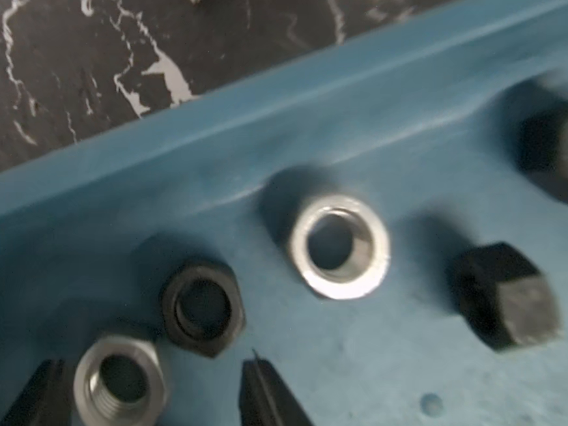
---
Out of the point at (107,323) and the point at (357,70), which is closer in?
That's the point at (357,70).
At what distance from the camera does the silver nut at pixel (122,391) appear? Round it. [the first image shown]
12 cm or so.
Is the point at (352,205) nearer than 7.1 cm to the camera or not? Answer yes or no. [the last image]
no
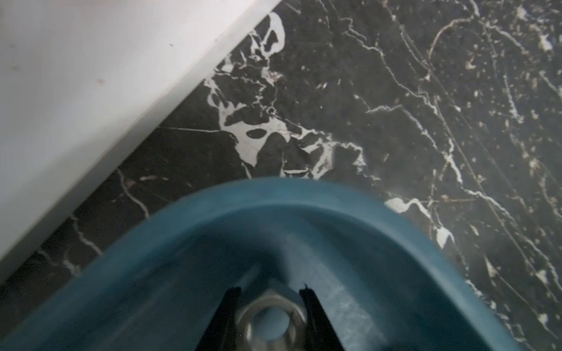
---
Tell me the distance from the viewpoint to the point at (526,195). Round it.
It's 13 cm away.
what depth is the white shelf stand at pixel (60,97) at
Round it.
The white shelf stand at pixel (60,97) sits about 9 cm away.
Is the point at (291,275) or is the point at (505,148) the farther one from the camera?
the point at (505,148)
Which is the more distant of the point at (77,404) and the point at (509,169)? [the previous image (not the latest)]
I'd go with the point at (509,169).
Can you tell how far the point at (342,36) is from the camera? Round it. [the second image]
The depth is 12 cm.
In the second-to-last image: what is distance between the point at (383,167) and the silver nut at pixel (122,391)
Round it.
9 cm
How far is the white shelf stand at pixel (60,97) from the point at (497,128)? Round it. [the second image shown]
approx 22 cm
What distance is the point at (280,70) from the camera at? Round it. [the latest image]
Roughly 11 cm.
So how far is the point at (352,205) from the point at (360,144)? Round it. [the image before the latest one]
2 cm
